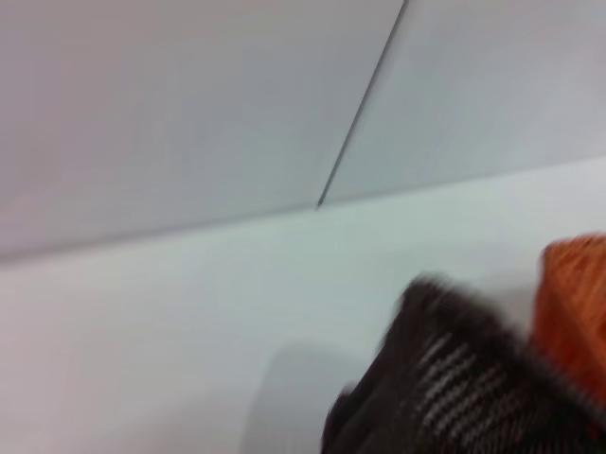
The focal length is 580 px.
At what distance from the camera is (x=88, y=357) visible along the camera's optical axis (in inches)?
15.85

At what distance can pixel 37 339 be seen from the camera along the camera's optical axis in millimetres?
402

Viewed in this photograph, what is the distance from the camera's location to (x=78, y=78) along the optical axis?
0.332m

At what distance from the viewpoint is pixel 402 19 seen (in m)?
0.405

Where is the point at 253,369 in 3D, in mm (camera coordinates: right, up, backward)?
(-31, -101, -417)

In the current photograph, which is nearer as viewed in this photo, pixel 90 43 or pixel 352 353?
pixel 90 43

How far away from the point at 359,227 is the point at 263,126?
0.163m

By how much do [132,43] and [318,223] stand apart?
0.260 metres

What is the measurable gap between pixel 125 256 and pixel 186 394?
128 mm

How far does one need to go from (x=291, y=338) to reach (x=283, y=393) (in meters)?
0.048

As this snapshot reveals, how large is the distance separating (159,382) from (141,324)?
48mm

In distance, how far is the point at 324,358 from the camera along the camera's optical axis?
0.436m

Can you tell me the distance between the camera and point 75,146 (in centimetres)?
37.3

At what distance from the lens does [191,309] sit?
44.5 centimetres

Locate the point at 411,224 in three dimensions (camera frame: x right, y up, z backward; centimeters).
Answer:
(11.4, 0.5, -57.4)

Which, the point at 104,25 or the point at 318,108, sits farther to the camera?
the point at 318,108

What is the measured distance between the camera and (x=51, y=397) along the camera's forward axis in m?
0.378

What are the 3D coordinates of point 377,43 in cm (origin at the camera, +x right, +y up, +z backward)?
(5.7, 13.3, -41.3)

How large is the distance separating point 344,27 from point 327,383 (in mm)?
251

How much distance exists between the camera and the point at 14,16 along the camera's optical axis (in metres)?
0.288
